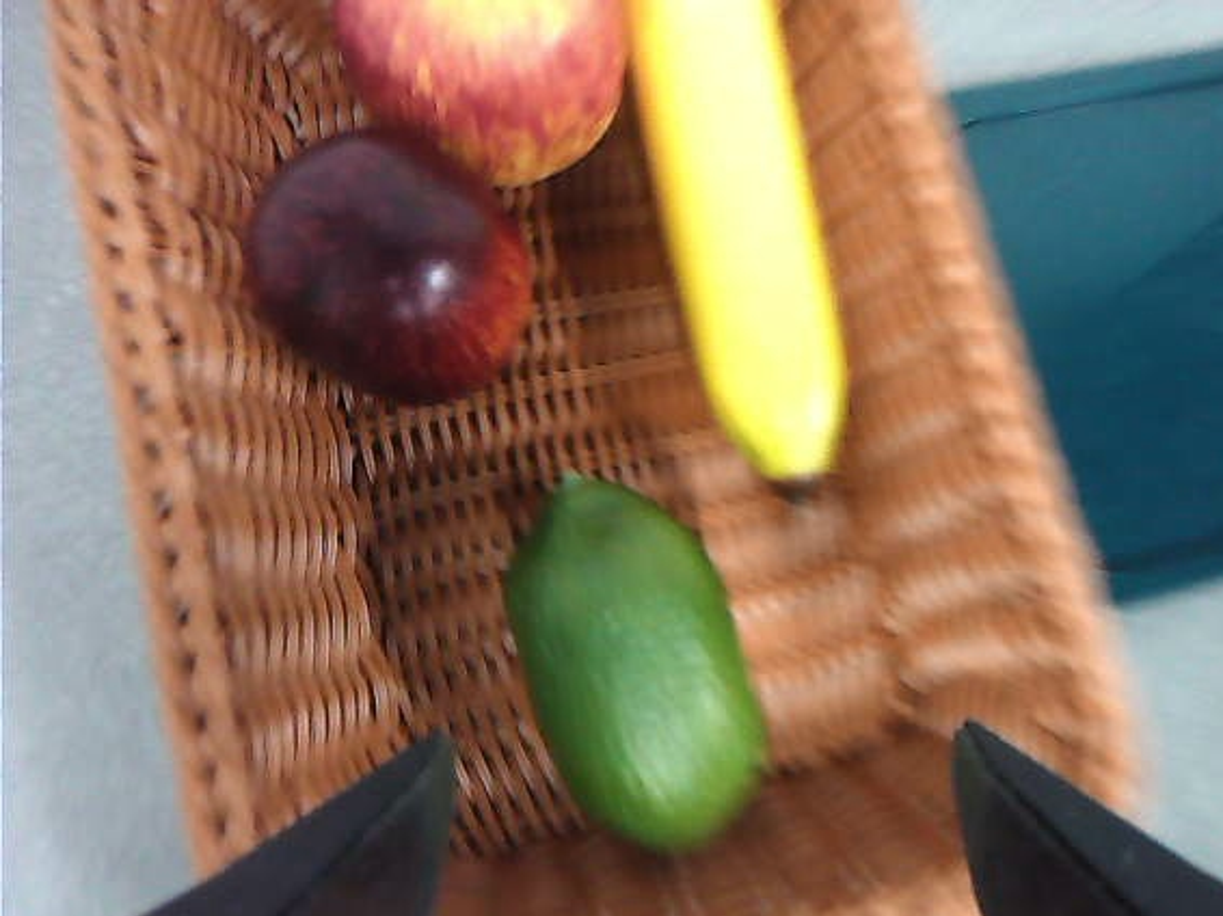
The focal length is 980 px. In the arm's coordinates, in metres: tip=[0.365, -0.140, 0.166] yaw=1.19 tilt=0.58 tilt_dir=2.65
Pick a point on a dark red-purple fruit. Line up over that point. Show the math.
Dark red-purple fruit: pixel (387, 264)
Going straight down, the gripper lands at: (683, 747)
Error right in the image ≈ -0.065 m
Error up in the image ≈ 0.103 m
Image right, in the arm's axes = (cos(yaw), sin(yaw)) = (cos(1.19), sin(1.19)) = (0.372, 0.928)
Image up, in the arm's axes = (-sin(yaw), cos(yaw)) = (-0.928, 0.372)
Move = error right · image right + error up · image up = -0.065 · (0.372, 0.928) + 0.103 · (-0.928, 0.372) = (-0.120, -0.022) m
Target = tip + move = (0.365, -0.140) + (-0.120, -0.022) = (0.245, -0.162) m
Distance to move = √((-0.120)² + (-0.022)²) = 0.122 m
Lined up to begin with (within 0.02 m)? 0.122 ≥ 0.02, so no
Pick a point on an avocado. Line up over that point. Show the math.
Avocado: pixel (636, 662)
Going straight down, the gripper lands at: (683, 747)
Error right in the image ≈ -0.011 m
Error up in the image ≈ 0.018 m
Image right, in the arm's axes = (cos(yaw), sin(yaw)) = (cos(1.19), sin(1.19)) = (0.372, 0.928)
Image up, in the arm's axes = (-sin(yaw), cos(yaw)) = (-0.928, 0.372)
Move = error right · image right + error up · image up = -0.011 · (0.372, 0.928) + 0.018 · (-0.928, 0.372) = (-0.021, -0.004) m
Target = tip + move = (0.365, -0.140) + (-0.021, -0.004) = (0.344, -0.144) m
Distance to move = √((-0.021)² + (-0.004)²) = 0.021 m
Lined up to begin with (within 0.02 m)? 0.021 ≥ 0.02, so no
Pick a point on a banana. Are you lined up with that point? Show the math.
Banana: pixel (742, 240)
Going straight down, the gripper lands at: (683, 747)
Error right in the image ≈ 0.015 m
Error up in the image ≈ 0.123 m
Image right, in the arm's axes = (cos(yaw), sin(yaw)) = (cos(1.19), sin(1.19)) = (0.372, 0.928)
Image up, in the arm's axes = (-sin(yaw), cos(yaw)) = (-0.928, 0.372)
Move = error right · image right + error up · image up = 0.015 · (0.372, 0.928) + 0.123 · (-0.928, 0.372) = (-0.109, 0.060) m
Target = tip + move = (0.365, -0.140) + (-0.109, 0.060) = (0.256, -0.080) m
Distance to move = √((-0.109)² + 0.060²) = 0.124 m
Lined up (within 0.02 m)? 0.124 ≥ 0.02, so no
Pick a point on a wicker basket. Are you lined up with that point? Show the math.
Wicker basket: pixel (171, 539)
Going straight down, the gripper lands at: (683, 747)
Error right in the image ≈ -0.107 m
Error up in the image ≈ 0.043 m
Image right, in the arm's axes = (cos(yaw), sin(yaw)) = (cos(1.19), sin(1.19)) = (0.372, 0.928)
Image up, in the arm's axes = (-sin(yaw), cos(yaw)) = (-0.928, 0.372)
Move = error right · image right + error up · image up = -0.107 · (0.372, 0.928) + 0.043 · (-0.928, 0.372) = (-0.080, -0.083) m
Target = tip + move = (0.365, -0.140) + (-0.080, -0.083) = (0.285, -0.223) m
Distance to move = √((-0.080)² + (-0.083)²) = 0.115 m
Lined up (within 0.02 m)? 0.115 ≥ 0.02, so no
